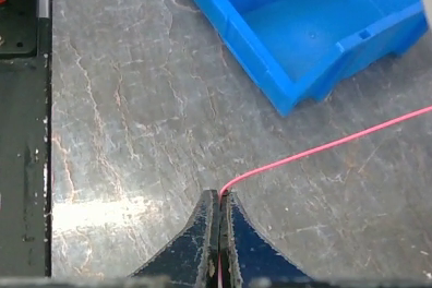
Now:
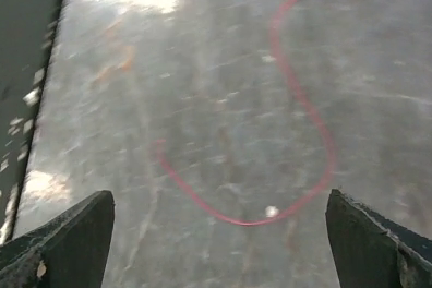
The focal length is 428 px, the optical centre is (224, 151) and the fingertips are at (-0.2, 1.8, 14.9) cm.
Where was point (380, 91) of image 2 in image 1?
[282, 232]
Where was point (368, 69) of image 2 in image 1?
[266, 220]
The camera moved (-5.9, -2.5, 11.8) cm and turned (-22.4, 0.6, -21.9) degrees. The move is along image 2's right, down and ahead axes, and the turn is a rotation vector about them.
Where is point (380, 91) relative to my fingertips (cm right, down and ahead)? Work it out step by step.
Same point in image 1: (282, 232)
Lens distortion: small
With the camera's turn undone = (282, 232) rotated by (22.4, -0.6, 21.9) degrees = (275, 82)
Shift in x = 275 - 380 = -105 px
Pixels from centre = 275 - 224 = 51 px
Depth = (focal length * move right - pixels from centre * move ahead) / shift = (428 * (-5.9) - 51 * 11.8) / (-105) = (-2525.2 - 601.8) / (-105) = -3127 / (-105) = 29.8 cm
Right of the camera = (x - centre x) * depth / focal length = (380 - 224) * 29.8 / 428 = 10.9 cm
Down from the camera = (y - centre y) * depth / focal length = (91 - 151) * 29.8 / 428 = -4.2 cm
From the fingertips = (right, down, depth) - fingertips = (10.9, -4.2, 29.8) - (-0.2, 1.8, 14.9) = (11.1, -6.0, 14.9) cm
Is that point where the fingertips would close? no
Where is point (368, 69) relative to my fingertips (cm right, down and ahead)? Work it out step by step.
Same point in image 1: (266, 220)
Lens distortion: small
With the camera's turn undone = (266, 220) rotated by (22.4, -0.6, 21.9) degrees = (265, 65)
Shift in x = 265 - 368 = -103 px
Pixels from centre = 265 - 224 = 41 px
Depth = (focal length * move right - pixels from centre * move ahead) / shift = (428 * (-5.9) - 41 * 11.8) / (-103) = (-2525.2 - 483.8) / (-103) = -3009 / (-103) = 29.2 cm
Right of the camera = (x - centre x) * depth / focal length = (368 - 224) * 29.2 / 428 = 9.8 cm
Down from the camera = (y - centre y) * depth / focal length = (69 - 151) * 29.2 / 428 = -5.6 cm
From the fingertips = (right, down, depth) - fingertips = (9.8, -5.6, 29.2) - (-0.2, 1.8, 14.9) = (10.0, -7.4, 14.3) cm
Is that point where the fingertips would close? no
